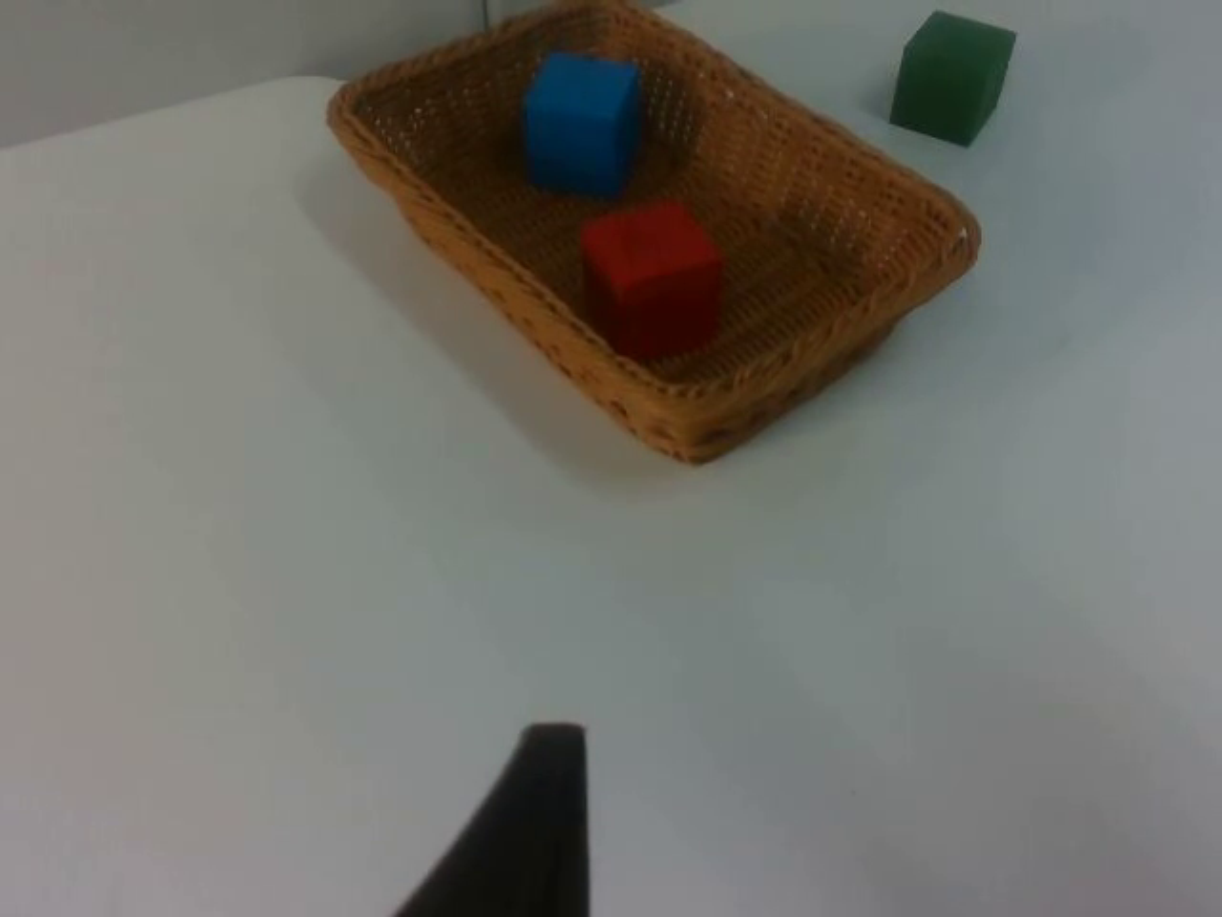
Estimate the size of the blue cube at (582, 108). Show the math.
Actual size ≈ 6.7 cm
Endpoints: (571, 191), (590, 59)
Apparent size = √((590 - 571)² + (191 - 59)²) = 133 px
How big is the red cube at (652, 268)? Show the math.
Actual size ≈ 6.8 cm
Endpoints: (639, 209), (671, 354)
Apparent size = √((671 - 639)² + (354 - 209)²) = 148 px
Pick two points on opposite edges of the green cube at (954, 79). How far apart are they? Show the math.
Actual size ≈ 5.9 cm
Endpoints: (902, 64), (1000, 92)
Apparent size = √((1000 - 902)² + (92 - 64)²) = 102 px
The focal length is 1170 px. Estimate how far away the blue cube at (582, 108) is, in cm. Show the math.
Depth = focal length × actual size / apparent size = 1170 × 6.7 / 133 = 58.9 cm
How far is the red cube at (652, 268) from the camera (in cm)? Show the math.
Depth = focal length × actual size / apparent size = 1170 × 6.8 / 148 = 53.8 cm
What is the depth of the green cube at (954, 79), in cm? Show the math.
Depth = focal length × actual size / apparent size = 1170 × 5.9 / 102 = 67.7 cm
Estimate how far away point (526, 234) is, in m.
0.608
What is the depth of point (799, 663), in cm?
45.5
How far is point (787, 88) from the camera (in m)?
0.718
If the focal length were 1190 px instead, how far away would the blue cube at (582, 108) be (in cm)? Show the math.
Depth = focal length × actual size / apparent size = 1190 × 6.7 / 133 = 59.9 cm
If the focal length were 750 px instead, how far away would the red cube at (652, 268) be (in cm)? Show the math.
Depth = focal length × actual size / apparent size = 750 × 6.8 / 148 = 34.5 cm
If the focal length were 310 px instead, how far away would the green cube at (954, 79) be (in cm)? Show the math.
Depth = focal length × actual size / apparent size = 310 × 5.9 / 102 = 17.9 cm
